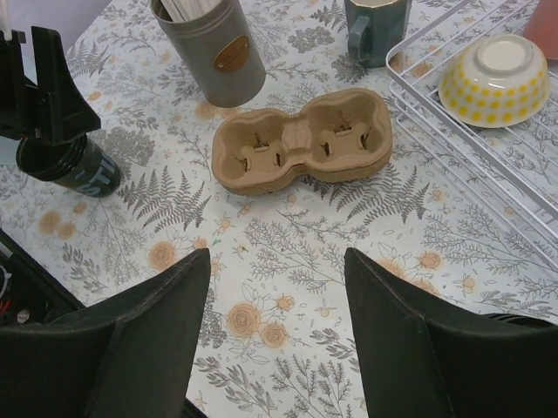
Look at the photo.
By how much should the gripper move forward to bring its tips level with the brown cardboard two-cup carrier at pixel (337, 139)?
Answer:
272 mm
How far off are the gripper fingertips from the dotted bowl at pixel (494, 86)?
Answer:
366 mm
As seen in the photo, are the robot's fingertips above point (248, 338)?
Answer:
yes
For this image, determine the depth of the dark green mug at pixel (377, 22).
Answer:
408 mm
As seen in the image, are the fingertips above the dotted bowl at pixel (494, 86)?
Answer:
no
